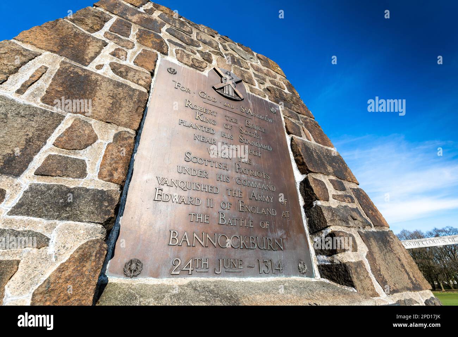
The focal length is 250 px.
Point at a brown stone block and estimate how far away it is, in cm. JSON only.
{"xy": [67, 203], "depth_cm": 91.8}
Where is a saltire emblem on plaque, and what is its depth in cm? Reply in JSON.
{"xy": [228, 85], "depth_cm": 177.8}
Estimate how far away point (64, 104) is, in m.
1.099
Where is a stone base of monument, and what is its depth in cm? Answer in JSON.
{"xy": [230, 293], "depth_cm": 100.7}
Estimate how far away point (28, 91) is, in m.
1.053
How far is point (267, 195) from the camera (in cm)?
145.2
